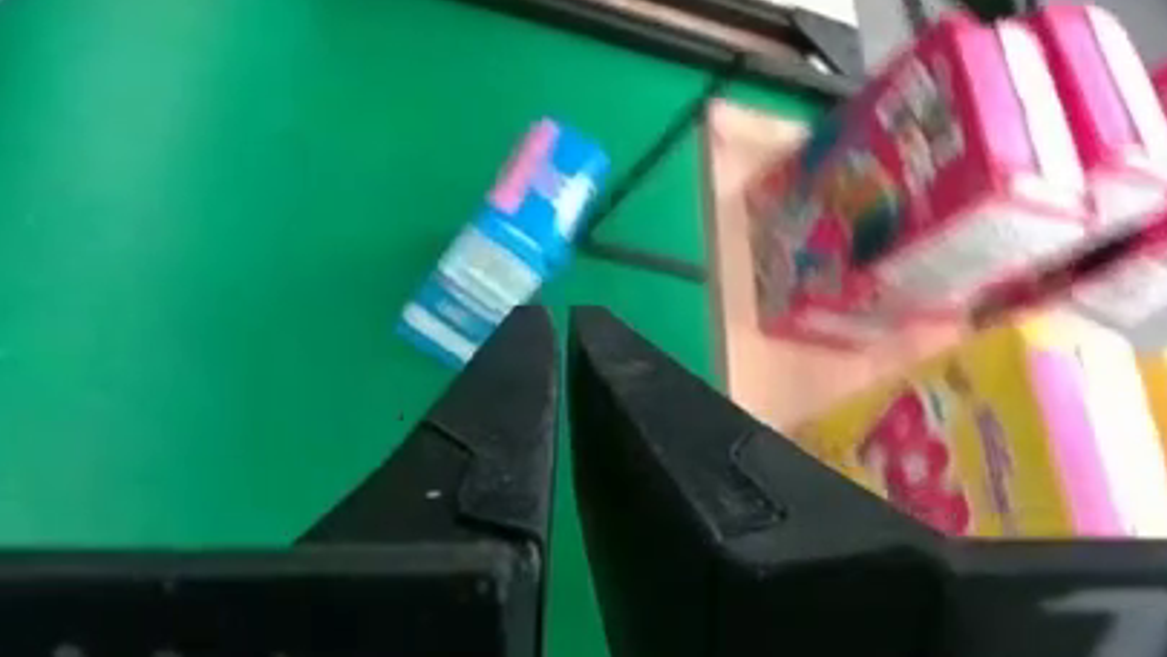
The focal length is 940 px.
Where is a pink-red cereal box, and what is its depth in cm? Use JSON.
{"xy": [920, 203], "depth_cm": 30.2}
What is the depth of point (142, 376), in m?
0.42
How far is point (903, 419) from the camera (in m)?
0.28
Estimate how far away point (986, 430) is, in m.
0.25
